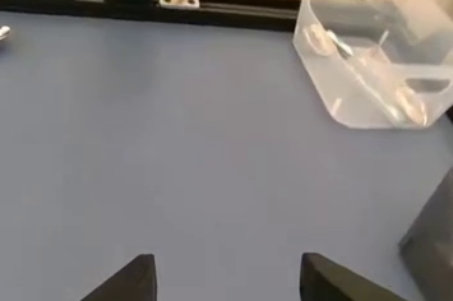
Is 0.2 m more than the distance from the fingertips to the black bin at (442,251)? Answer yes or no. No
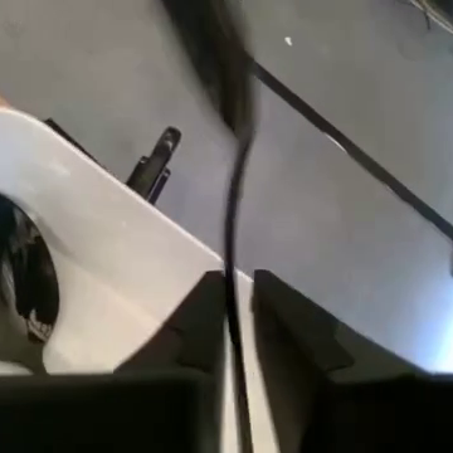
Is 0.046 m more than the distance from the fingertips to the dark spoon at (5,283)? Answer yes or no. No
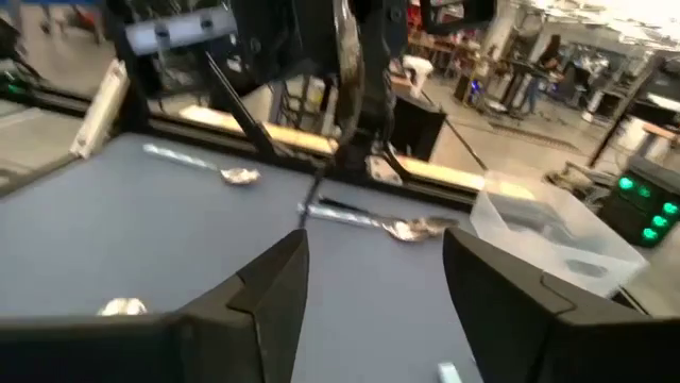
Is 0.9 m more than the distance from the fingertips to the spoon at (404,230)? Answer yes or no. Yes
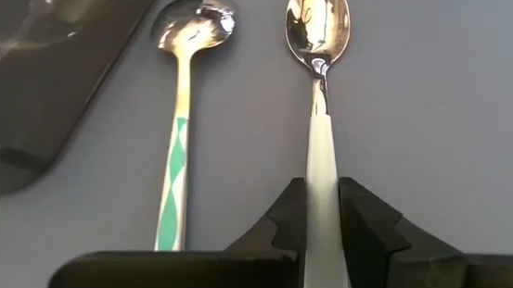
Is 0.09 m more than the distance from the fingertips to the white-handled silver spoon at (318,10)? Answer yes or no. Yes
